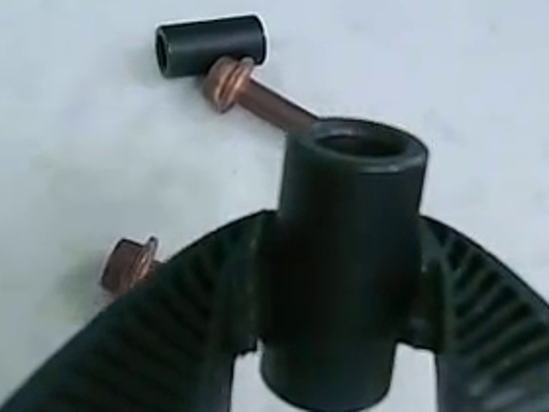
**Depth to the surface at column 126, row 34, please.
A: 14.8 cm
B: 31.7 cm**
B

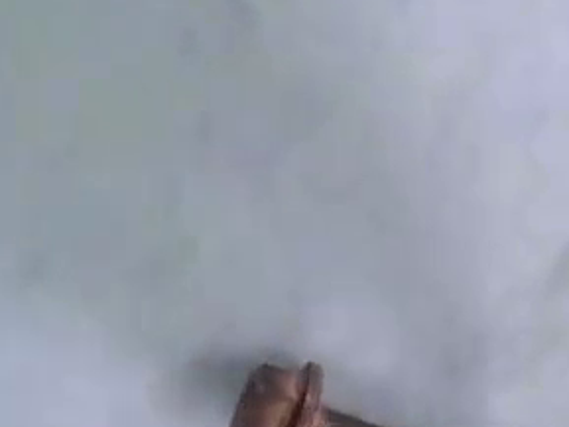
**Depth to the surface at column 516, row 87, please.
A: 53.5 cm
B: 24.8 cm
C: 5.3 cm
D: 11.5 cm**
D

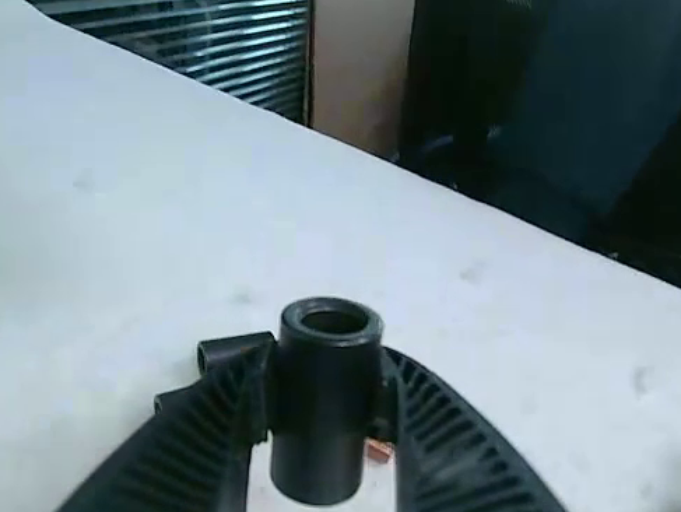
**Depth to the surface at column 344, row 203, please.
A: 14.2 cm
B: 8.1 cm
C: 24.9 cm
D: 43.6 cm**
D

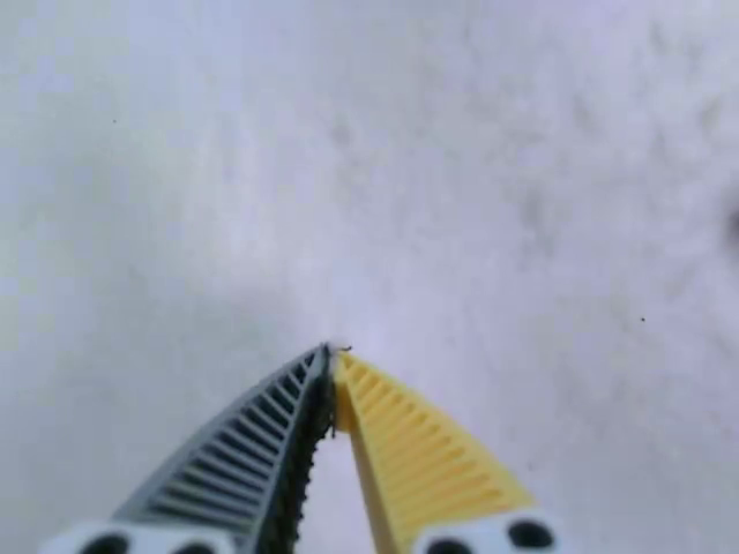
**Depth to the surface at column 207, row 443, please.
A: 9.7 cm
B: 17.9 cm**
A

